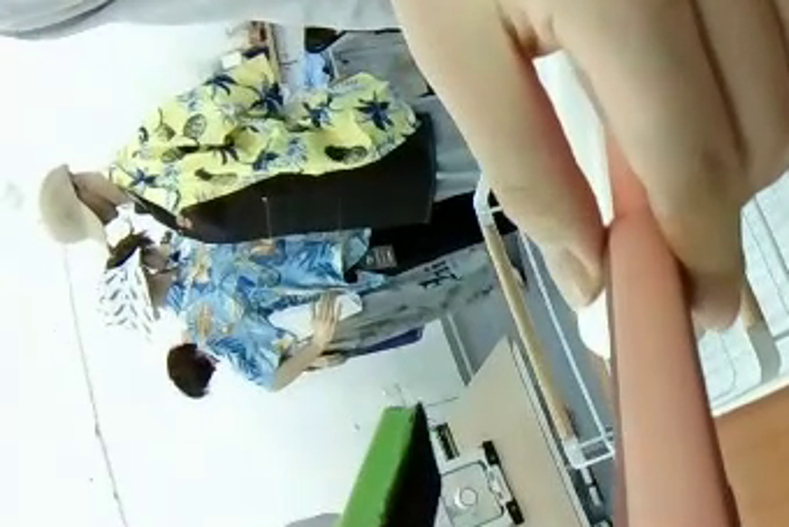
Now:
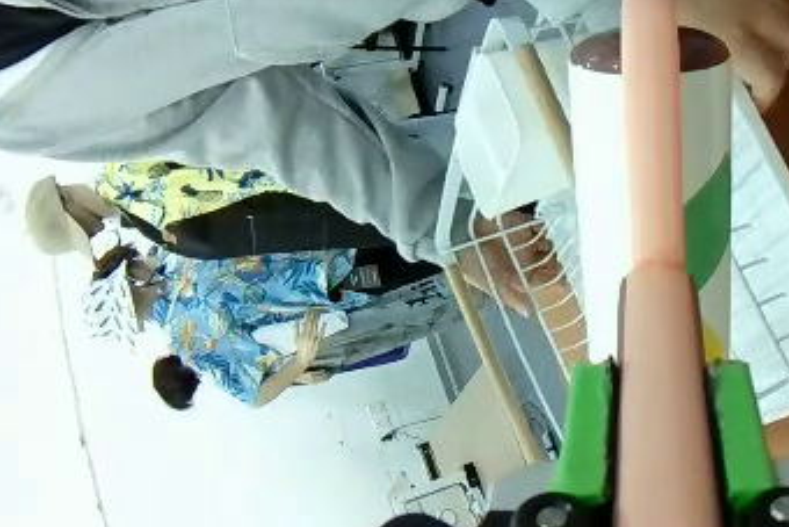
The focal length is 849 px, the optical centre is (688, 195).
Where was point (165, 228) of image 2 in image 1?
[180, 213]
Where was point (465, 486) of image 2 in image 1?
[484, 464]
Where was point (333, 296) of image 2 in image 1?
[348, 277]
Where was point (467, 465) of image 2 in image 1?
[485, 443]
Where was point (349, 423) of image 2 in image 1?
[364, 406]
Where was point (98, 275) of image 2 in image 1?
[112, 262]
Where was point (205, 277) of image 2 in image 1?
[220, 262]
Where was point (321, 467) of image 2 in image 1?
[337, 452]
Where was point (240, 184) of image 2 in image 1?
[254, 167]
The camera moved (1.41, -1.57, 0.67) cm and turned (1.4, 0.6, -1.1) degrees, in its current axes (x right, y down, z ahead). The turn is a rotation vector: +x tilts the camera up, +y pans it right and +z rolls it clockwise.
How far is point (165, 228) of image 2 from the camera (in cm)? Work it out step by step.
Same point in image 1: (180, 213)
Lens distortion: too large to triangulate
Depth by eye ≈ 168.7 cm
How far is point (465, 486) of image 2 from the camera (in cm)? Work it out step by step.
Same point in image 1: (484, 464)
Lens distortion: too large to triangulate
Depth by eye ≈ 238.2 cm
